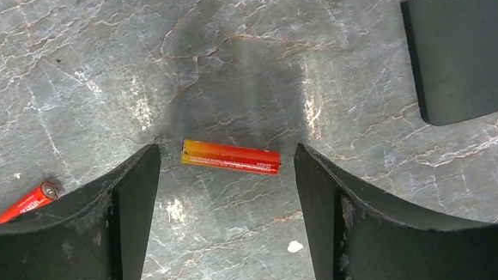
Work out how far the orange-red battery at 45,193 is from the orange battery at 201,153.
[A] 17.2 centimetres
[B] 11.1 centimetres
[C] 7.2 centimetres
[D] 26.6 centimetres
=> C
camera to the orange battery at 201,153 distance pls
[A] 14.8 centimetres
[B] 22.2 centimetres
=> A
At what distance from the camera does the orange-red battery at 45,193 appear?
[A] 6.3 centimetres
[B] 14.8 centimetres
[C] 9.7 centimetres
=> B
